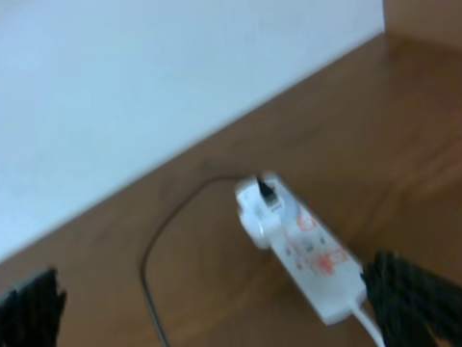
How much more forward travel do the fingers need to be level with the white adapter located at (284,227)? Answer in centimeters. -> Approximately 23.8 cm.
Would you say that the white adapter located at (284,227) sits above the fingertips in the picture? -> Yes.
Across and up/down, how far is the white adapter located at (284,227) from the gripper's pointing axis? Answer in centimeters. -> It's 9.7 cm to the right and 14.3 cm down in the gripper's frame.
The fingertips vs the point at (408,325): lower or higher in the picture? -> The fingertips are higher in the picture.
